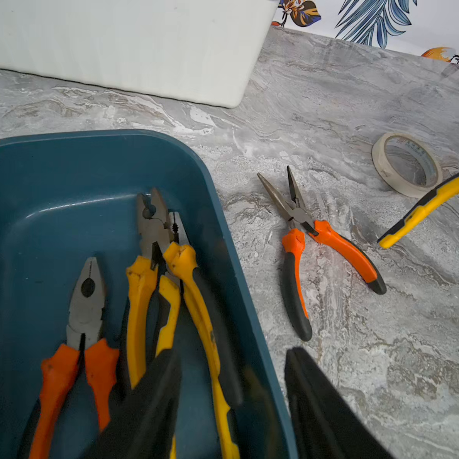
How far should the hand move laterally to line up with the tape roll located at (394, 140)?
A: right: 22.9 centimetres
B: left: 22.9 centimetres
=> A
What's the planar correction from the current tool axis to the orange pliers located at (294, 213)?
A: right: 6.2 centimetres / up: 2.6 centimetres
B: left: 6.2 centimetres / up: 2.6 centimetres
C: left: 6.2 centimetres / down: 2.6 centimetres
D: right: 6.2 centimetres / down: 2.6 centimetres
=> D
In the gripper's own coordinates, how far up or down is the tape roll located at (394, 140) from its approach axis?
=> up: 1.4 centimetres
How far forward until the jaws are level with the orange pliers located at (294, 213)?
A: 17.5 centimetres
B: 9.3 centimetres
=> A
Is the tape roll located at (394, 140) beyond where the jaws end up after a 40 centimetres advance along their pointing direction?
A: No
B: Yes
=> A
